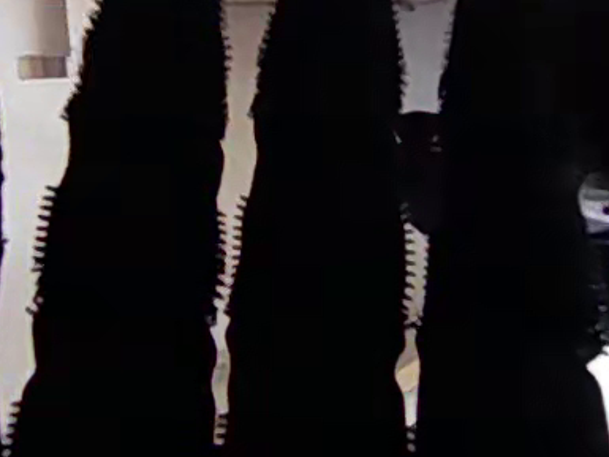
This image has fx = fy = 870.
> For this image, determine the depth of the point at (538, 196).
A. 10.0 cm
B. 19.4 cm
A. 10.0 cm
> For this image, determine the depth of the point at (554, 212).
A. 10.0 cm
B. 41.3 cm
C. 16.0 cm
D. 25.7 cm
A. 10.0 cm
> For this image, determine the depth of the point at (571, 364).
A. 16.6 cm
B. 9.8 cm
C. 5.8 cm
B. 9.8 cm
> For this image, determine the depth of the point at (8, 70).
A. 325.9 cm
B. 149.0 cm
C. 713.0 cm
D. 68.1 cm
D. 68.1 cm
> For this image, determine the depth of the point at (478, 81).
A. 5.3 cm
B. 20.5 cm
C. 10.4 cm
C. 10.4 cm
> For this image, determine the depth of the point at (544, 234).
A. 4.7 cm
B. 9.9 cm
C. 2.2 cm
B. 9.9 cm
